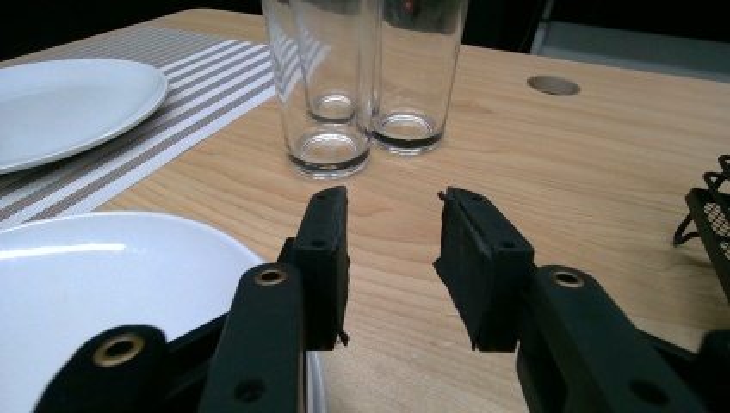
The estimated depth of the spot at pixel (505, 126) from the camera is 29.9 cm.
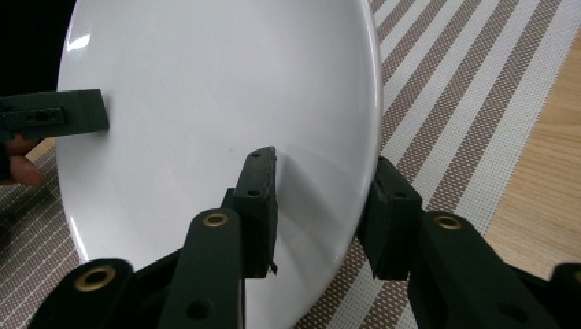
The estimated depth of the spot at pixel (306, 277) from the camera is 8.7 cm.
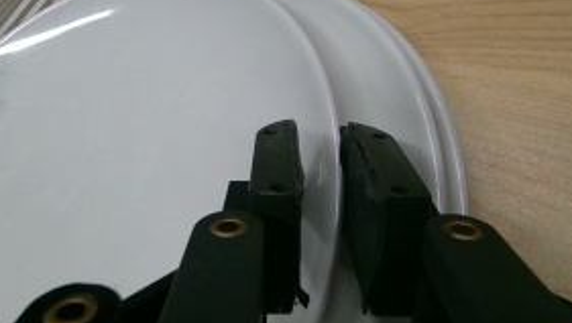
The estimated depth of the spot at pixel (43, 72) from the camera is 18.7 cm.
